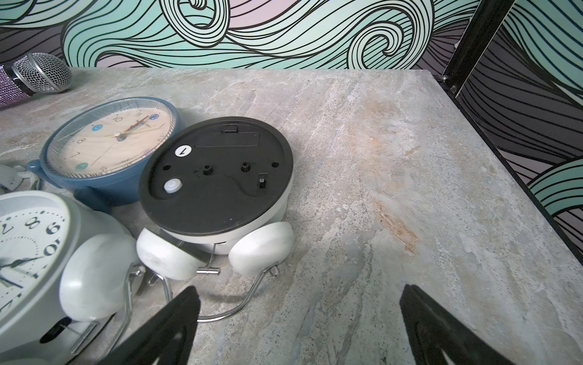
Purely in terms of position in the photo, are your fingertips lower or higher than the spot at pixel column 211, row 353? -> Higher.
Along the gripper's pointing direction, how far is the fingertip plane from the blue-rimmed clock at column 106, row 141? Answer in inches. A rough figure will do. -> 6 in.
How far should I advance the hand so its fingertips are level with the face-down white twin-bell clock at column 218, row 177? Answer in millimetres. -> 85 mm.
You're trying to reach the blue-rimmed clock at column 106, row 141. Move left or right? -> Left.
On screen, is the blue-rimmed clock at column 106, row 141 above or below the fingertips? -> Above.
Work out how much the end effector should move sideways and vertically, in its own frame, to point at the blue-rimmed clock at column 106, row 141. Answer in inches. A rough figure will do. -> Left by 8 in, up by 1 in.
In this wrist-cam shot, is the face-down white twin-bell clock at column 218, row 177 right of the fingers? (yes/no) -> No.
